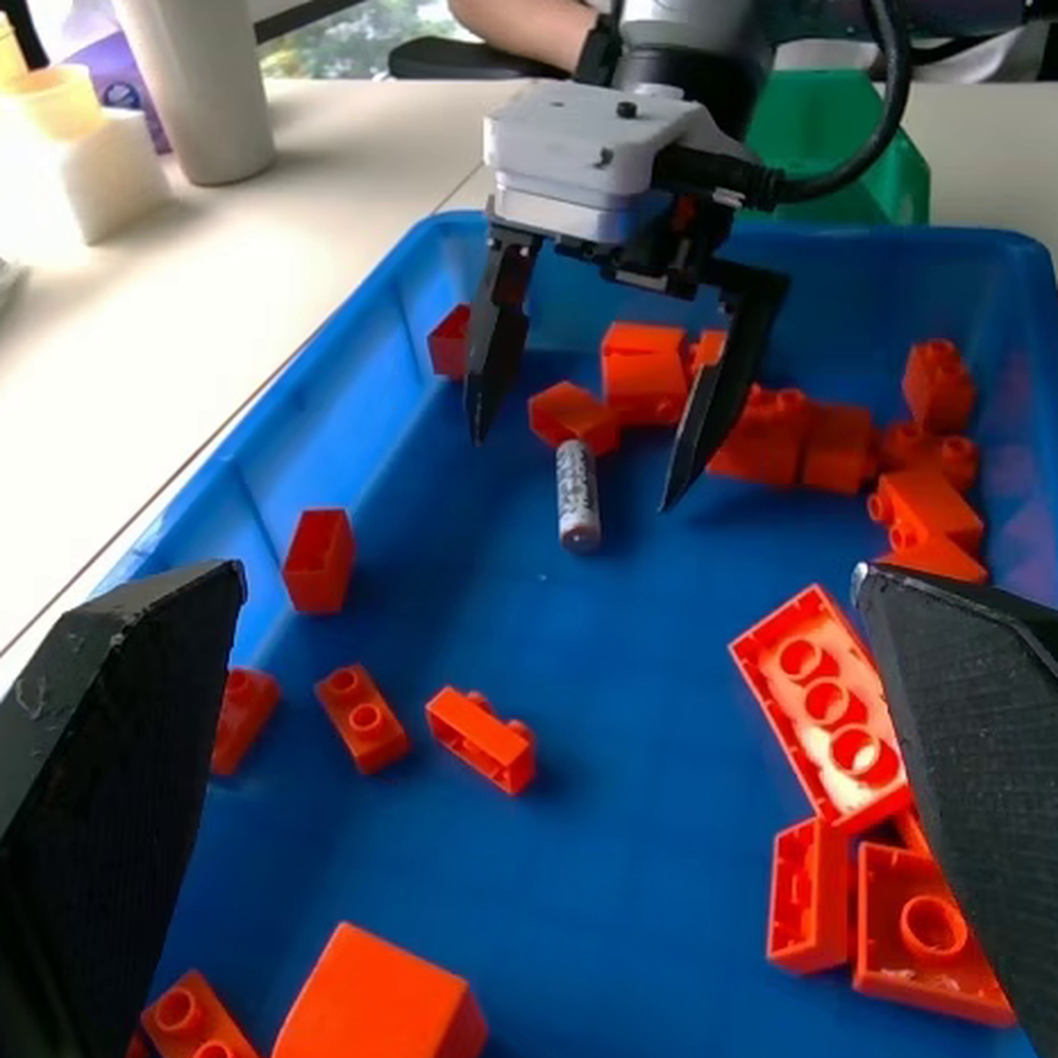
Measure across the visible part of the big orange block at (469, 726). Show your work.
Physical span ≈ 3.3 cm
Endpoints: (431, 699), (535, 773)
Apparent span = √((535 − 431)² + (773 − 699)²) = 128 px
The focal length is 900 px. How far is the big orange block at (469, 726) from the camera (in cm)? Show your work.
Depth = focal length × physical span ÷ apparent span = 900 × 3.3 ÷ 128 = 23.2 cm
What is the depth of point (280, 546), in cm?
28.5
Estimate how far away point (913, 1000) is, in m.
0.174
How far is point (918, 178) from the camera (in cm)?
40.4
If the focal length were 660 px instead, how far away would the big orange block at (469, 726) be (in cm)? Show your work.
Depth = focal length × physical span ÷ apparent span = 660 × 3.3 ÷ 128 = 17.0 cm
